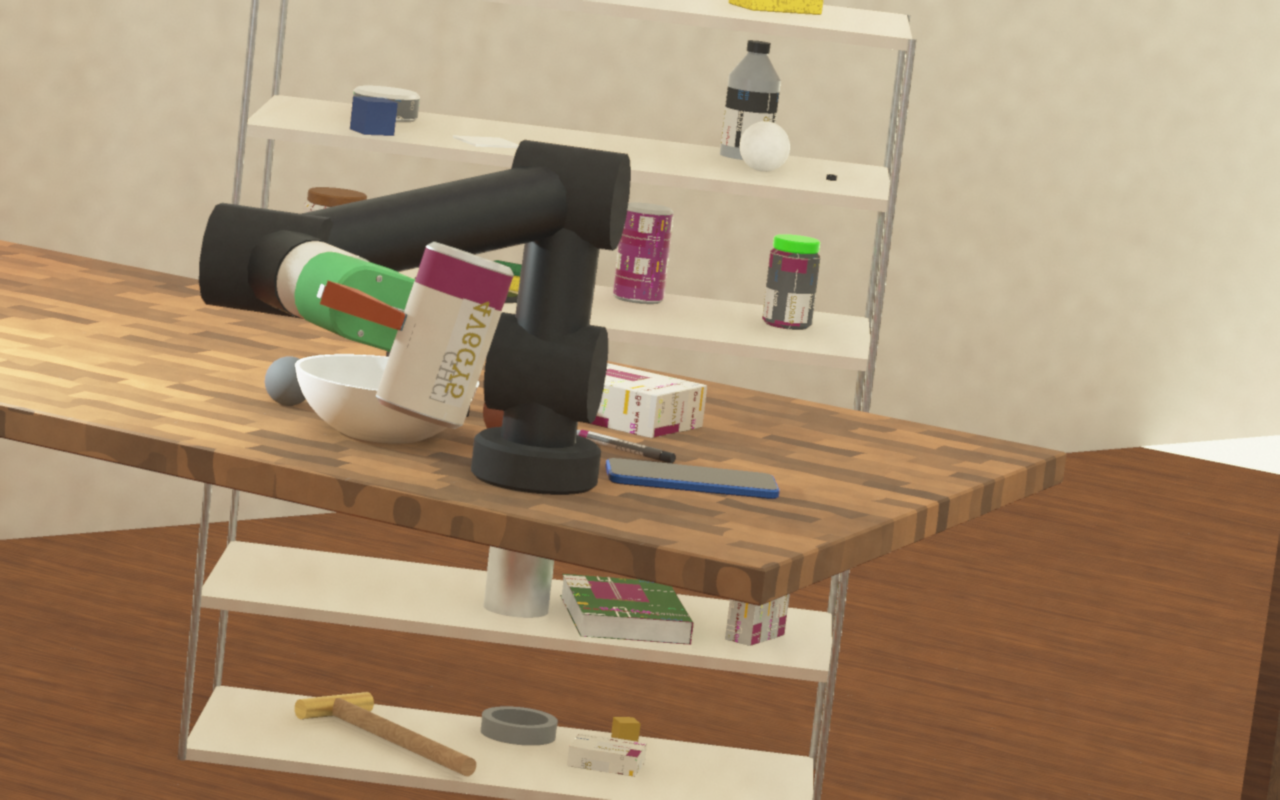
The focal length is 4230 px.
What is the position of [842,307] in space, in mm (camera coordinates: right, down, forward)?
(360, -164, 7520)

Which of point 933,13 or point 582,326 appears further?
point 933,13

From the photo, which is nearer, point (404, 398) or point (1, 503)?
point (404, 398)

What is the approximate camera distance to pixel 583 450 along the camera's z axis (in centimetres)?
345.2

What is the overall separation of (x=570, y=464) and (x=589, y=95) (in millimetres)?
3604

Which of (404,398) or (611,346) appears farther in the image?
(611,346)

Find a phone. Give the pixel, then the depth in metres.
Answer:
(692, 478), 3.524 metres

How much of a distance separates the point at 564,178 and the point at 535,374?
16.0 centimetres

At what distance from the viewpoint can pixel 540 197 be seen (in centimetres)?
339.5

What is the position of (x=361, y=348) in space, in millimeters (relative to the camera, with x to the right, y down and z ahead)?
(-262, -48, 3978)

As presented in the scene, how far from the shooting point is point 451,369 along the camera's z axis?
9.882 ft

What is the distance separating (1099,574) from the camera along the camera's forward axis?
7.01 meters

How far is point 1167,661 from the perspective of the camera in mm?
6460

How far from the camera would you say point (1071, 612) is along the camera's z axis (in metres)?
6.71

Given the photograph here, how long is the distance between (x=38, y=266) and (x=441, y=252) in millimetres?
1287

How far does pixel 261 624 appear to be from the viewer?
6050 millimetres

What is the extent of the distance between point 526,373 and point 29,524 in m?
3.10

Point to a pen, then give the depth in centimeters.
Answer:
(628,446), 363.6 centimeters

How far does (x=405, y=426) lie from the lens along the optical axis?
353.5 centimetres
